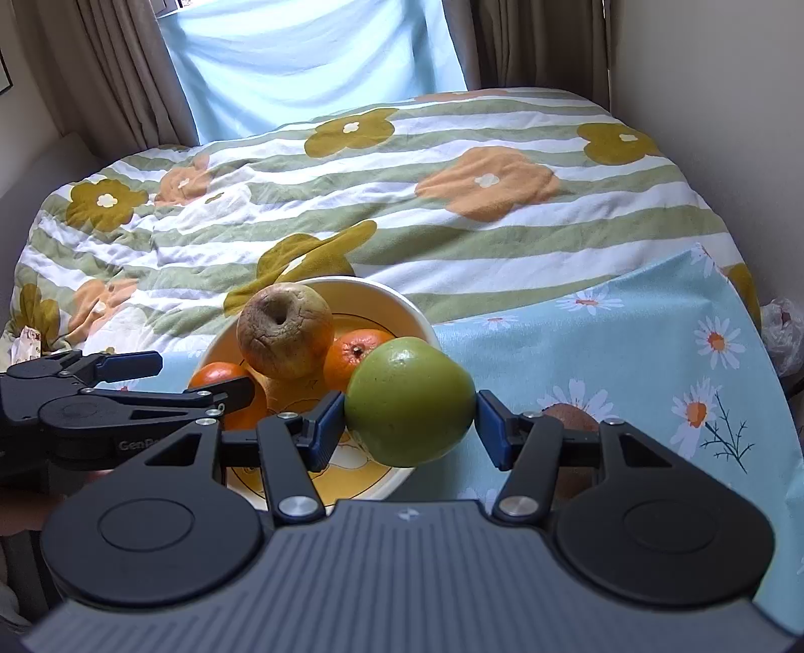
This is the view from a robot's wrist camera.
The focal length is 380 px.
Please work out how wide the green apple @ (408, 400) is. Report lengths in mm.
Around 44 millimeters, I'd say.
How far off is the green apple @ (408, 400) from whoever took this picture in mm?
The green apple @ (408, 400) sits about 120 millimeters away.
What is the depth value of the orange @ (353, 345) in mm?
Somewhere near 237 millimeters.
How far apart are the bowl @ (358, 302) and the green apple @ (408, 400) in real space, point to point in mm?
Around 183 millimeters.
